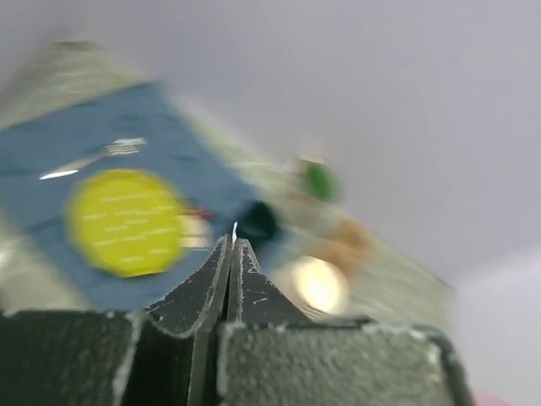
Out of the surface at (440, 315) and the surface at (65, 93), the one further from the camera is the surface at (440, 315).
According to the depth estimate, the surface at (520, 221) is 36.5 inches from the camera.
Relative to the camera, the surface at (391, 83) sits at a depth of 29.0 inches.
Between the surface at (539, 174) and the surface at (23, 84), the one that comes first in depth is the surface at (23, 84).
